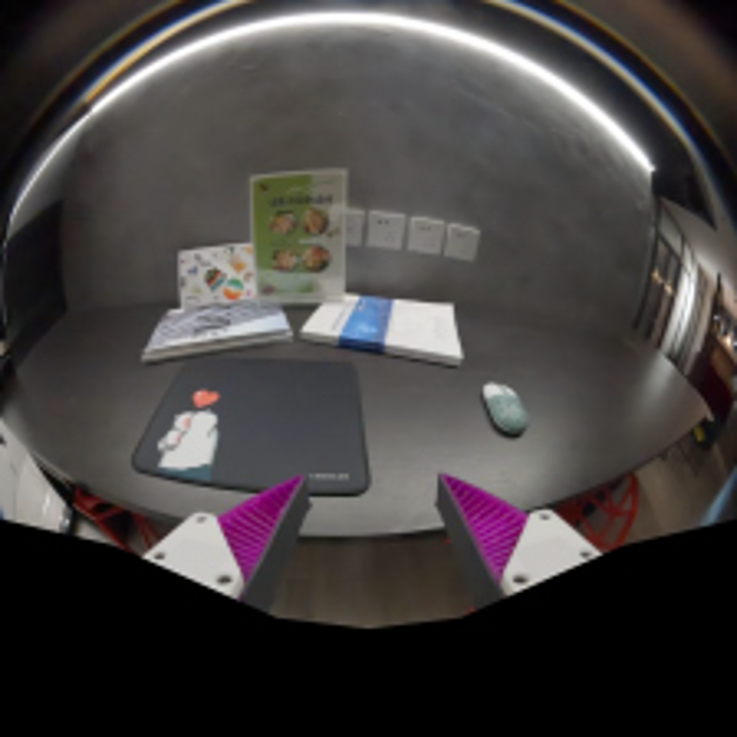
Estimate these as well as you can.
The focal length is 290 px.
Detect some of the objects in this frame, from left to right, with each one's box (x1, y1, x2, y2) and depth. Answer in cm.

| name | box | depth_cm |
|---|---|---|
| black mouse pad | [132, 359, 368, 497] | 33.7 |
| book | [141, 299, 293, 362] | 54.3 |
| book | [178, 243, 257, 309] | 60.8 |
| book | [250, 171, 349, 303] | 55.1 |
| book | [299, 296, 464, 365] | 57.1 |
| white wall socket | [345, 207, 365, 247] | 62.5 |
| white wall socket | [368, 211, 405, 250] | 64.3 |
| white wall socket | [408, 217, 444, 253] | 65.9 |
| white wall socket | [444, 224, 480, 260] | 67.3 |
| green computer mouse | [484, 382, 530, 438] | 39.7 |

